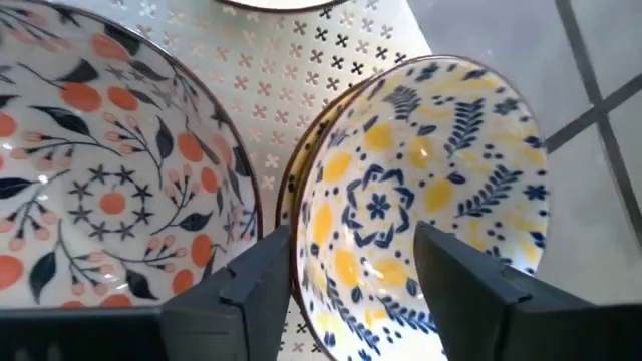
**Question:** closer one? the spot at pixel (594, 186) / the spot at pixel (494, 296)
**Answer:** spot at pixel (494, 296)

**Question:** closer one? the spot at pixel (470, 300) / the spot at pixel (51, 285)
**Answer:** spot at pixel (470, 300)

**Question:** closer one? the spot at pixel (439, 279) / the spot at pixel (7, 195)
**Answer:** spot at pixel (439, 279)

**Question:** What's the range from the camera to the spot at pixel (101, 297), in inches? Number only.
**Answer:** 5.9

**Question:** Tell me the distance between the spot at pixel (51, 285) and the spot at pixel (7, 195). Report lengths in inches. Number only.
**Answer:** 1.7

